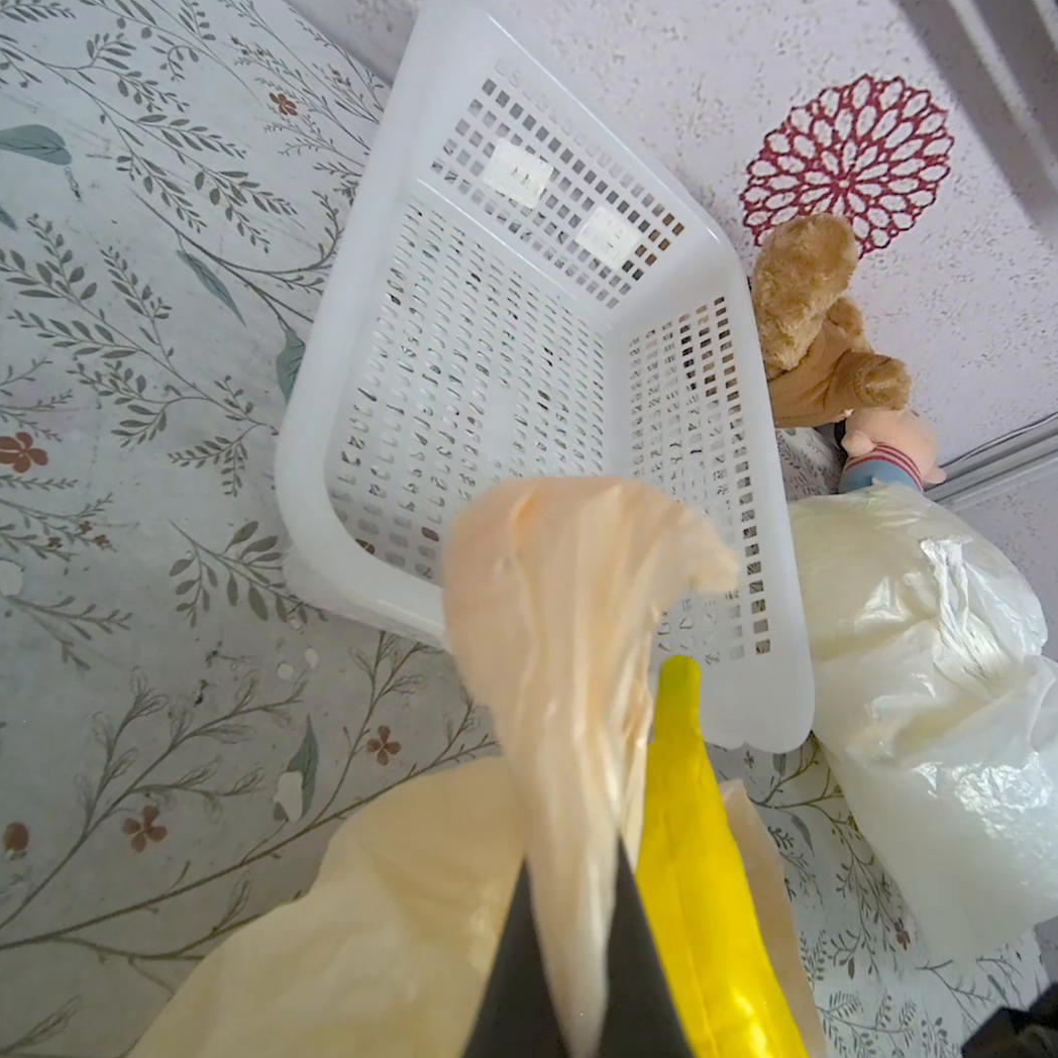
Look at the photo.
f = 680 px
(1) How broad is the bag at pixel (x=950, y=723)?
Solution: 15.8cm
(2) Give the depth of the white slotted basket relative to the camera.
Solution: 45.2cm
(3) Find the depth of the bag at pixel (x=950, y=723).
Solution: 41.0cm
